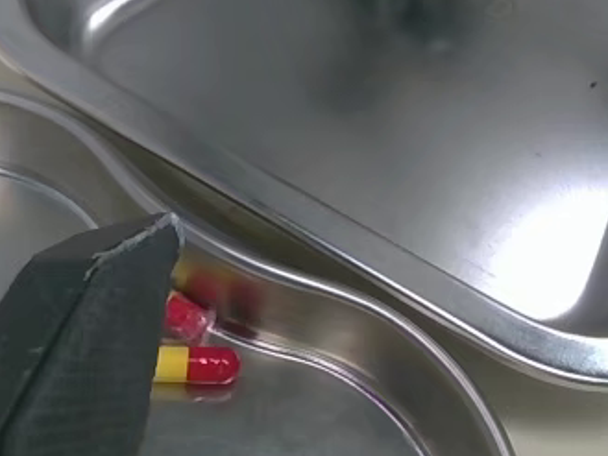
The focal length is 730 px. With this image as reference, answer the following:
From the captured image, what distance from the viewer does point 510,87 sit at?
229mm

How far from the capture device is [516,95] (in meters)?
0.23

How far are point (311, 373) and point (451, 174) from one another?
77mm

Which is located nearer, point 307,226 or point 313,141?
point 307,226

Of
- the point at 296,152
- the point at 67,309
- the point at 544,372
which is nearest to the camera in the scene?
the point at 67,309

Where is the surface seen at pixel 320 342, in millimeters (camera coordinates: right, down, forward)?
(4, 24, 155)

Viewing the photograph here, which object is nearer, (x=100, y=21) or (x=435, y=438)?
(x=435, y=438)

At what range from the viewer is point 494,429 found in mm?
132

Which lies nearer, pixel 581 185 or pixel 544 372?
pixel 544 372

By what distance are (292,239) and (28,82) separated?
7.3 centimetres

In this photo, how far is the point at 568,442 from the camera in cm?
15.2

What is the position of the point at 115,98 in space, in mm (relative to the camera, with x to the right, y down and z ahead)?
(-43, -30, 169)

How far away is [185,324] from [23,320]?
0.09 meters

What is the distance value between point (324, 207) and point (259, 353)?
0.109 ft

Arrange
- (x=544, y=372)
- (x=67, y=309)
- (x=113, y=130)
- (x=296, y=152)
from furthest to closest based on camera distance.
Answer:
(x=296, y=152)
(x=113, y=130)
(x=544, y=372)
(x=67, y=309)

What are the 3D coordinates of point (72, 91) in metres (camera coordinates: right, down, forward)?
(-0.052, -0.031, 0.169)

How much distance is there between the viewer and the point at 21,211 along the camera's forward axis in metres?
0.17

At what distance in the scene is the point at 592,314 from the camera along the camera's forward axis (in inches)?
6.78

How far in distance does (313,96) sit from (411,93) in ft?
0.10

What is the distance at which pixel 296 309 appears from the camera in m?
0.15

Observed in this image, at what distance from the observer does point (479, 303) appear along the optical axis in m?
0.15

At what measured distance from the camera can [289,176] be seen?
189mm

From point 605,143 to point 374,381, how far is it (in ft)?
0.39
